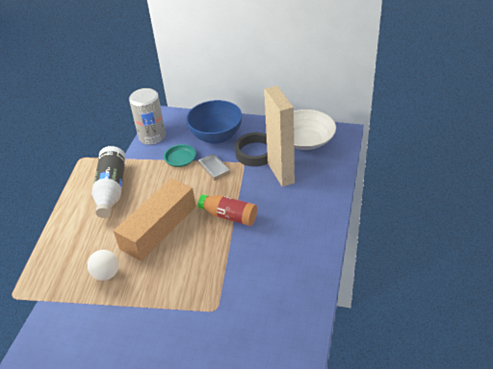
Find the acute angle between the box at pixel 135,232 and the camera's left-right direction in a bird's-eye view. about 55°
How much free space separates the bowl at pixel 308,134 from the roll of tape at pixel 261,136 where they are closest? about 1.2 cm
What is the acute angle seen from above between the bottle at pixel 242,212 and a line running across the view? about 24°
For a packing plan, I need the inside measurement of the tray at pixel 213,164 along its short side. about 3.3 cm
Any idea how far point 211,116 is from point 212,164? about 15.6 cm
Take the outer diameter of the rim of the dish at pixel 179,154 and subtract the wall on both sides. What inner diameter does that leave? about 6.6 cm
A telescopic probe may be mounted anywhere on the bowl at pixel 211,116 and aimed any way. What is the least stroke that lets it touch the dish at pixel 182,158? about 2.4 cm
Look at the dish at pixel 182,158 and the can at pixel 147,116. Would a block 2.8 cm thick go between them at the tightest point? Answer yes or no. yes
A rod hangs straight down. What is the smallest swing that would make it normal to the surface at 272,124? about 90°
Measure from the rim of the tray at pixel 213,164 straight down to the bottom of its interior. about 0.8 cm
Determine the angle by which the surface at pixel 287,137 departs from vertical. about 0°
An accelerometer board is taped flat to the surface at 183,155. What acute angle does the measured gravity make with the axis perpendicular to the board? about 1°
